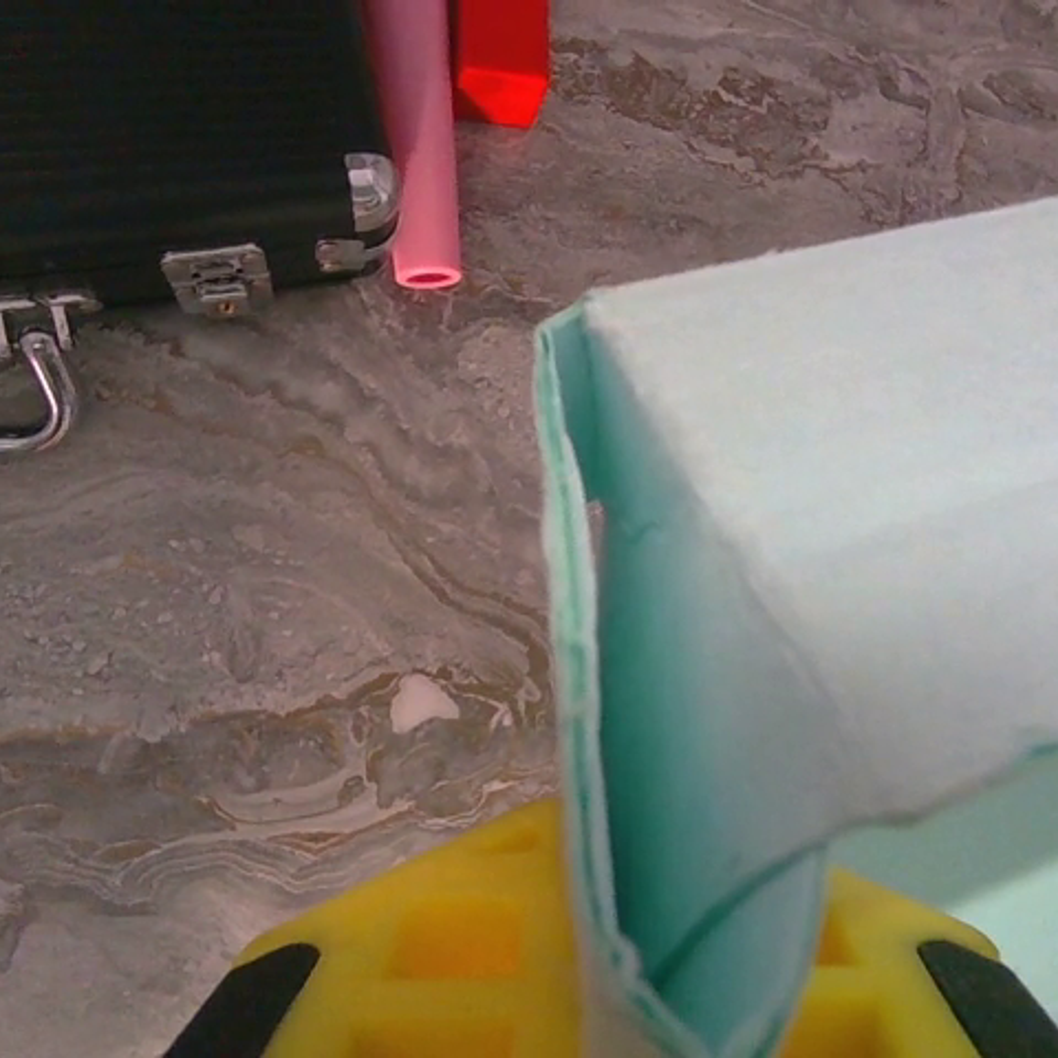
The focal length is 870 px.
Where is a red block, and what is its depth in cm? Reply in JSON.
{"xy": [499, 34], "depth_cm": 28.4}
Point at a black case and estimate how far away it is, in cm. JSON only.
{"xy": [73, 142], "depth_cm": 21.1}
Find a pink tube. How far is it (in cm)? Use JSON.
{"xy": [406, 38], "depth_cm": 27.4}
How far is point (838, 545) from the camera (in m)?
0.071
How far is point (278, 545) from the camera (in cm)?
27.5
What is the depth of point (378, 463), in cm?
28.7
